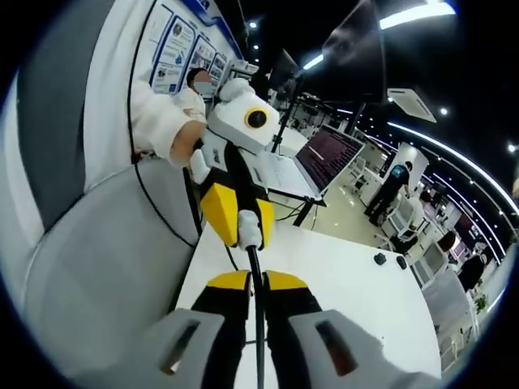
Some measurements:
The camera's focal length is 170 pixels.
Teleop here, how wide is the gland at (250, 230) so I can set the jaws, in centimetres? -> It measures about 1.7 cm.
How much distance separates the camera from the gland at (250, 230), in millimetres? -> Its depth is about 128 mm.
